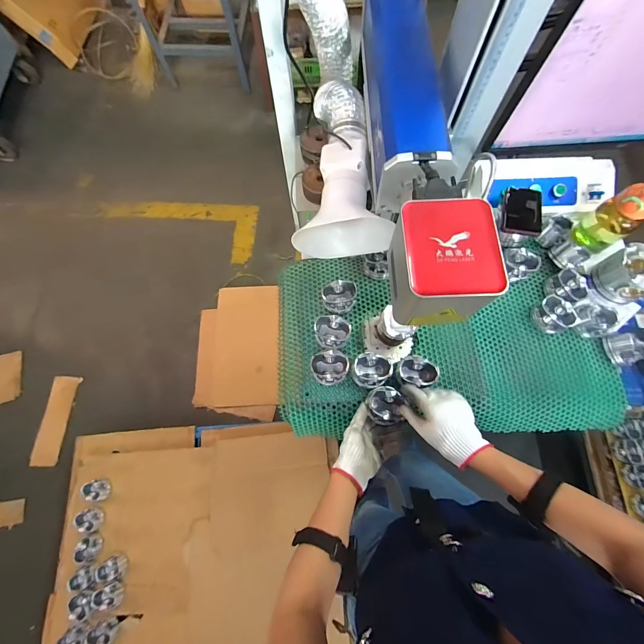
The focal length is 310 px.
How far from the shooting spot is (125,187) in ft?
7.178

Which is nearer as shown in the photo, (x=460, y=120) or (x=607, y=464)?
(x=460, y=120)

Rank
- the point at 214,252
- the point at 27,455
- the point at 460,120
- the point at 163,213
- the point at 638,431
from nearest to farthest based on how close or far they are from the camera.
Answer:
the point at 460,120, the point at 638,431, the point at 27,455, the point at 163,213, the point at 214,252

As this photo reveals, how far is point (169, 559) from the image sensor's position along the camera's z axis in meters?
1.038

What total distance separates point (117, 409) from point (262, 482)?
0.882m

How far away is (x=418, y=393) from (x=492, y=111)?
0.472 meters

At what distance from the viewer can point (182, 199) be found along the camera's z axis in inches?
92.94

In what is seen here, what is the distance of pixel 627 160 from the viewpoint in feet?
5.999

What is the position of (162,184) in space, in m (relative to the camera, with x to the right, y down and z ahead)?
(-1.170, -1.004, 2.292)

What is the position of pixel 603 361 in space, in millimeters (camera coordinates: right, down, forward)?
(611, 86, 679)

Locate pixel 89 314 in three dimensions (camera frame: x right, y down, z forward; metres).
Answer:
(-1.129, -0.036, 1.520)

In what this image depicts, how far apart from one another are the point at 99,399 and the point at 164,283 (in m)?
0.687

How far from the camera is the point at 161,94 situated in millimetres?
2044

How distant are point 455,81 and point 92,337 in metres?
1.729

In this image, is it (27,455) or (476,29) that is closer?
(476,29)

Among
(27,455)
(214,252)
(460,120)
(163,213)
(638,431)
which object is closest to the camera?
(460,120)

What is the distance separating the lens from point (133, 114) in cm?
205.5

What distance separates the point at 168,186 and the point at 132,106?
495mm

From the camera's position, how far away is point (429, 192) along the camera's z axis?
0.375 metres

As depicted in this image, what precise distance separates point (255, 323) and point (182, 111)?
1.697m

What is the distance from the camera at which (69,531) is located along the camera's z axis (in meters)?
1.054

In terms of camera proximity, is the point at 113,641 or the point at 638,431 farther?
the point at 638,431

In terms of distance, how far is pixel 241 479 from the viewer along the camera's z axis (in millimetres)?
1122
